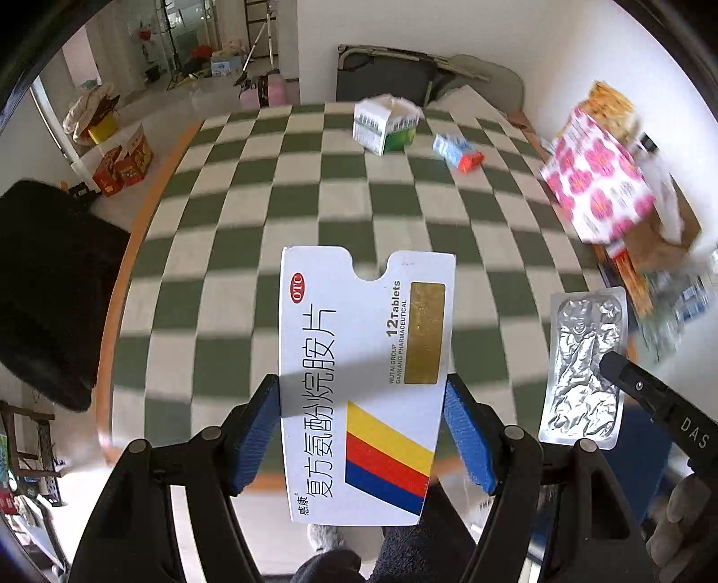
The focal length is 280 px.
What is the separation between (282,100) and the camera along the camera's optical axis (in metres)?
1.084

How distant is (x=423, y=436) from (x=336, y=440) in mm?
37

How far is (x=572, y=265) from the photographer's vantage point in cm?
40.9

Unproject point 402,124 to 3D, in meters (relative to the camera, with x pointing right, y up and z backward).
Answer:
(0.076, 0.333, -0.423)

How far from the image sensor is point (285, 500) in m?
0.248

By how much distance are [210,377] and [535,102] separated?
1.396 meters

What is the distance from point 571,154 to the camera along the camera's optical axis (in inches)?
14.54

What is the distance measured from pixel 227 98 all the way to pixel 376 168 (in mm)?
2507

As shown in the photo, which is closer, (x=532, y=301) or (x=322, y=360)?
(x=322, y=360)

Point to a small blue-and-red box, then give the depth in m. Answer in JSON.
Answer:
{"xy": [458, 153], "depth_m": 0.444}

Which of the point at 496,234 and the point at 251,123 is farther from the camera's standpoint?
the point at 251,123

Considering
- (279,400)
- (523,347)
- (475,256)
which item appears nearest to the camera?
(279,400)

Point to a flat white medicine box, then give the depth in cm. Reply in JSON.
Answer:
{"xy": [364, 372], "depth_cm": 10.6}

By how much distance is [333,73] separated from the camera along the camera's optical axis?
93.3cm

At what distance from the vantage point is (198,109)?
5.656 feet

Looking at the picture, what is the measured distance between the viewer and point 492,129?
566 mm

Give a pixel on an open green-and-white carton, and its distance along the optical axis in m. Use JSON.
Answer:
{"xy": [386, 123], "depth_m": 0.402}

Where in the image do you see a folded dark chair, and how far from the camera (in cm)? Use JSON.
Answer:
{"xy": [386, 76], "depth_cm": 88.1}

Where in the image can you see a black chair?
(50, 287)

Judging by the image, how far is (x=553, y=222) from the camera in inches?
17.63

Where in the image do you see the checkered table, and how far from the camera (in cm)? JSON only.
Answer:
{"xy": [314, 211], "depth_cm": 39.4}

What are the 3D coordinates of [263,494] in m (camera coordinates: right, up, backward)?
(-0.113, -0.218, -0.248)

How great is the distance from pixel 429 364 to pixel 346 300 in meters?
0.042
